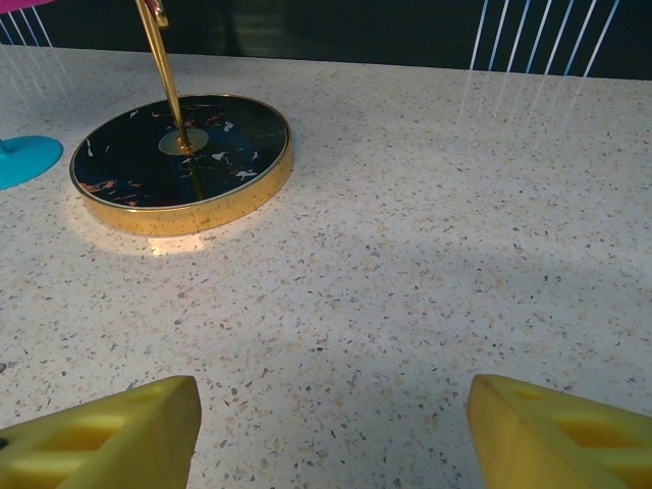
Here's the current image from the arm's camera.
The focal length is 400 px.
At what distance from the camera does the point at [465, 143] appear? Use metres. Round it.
about 0.31 metres

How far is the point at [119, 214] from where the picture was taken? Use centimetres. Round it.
about 24 centimetres

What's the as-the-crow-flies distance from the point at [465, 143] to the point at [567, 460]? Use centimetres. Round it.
about 29 centimetres

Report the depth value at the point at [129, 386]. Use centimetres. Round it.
about 18 centimetres

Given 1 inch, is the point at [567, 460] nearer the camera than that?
no

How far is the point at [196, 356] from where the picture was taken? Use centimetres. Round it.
about 19 centimetres

